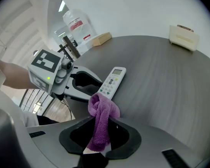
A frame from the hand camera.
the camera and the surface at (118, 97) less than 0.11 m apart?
No
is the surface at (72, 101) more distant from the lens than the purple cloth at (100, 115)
Yes
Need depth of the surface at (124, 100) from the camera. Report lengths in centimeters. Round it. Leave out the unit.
15
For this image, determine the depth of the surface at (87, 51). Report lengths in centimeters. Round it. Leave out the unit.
58
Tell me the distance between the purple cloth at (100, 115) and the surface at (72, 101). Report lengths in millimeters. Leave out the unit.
178
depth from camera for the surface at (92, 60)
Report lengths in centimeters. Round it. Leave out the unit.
38
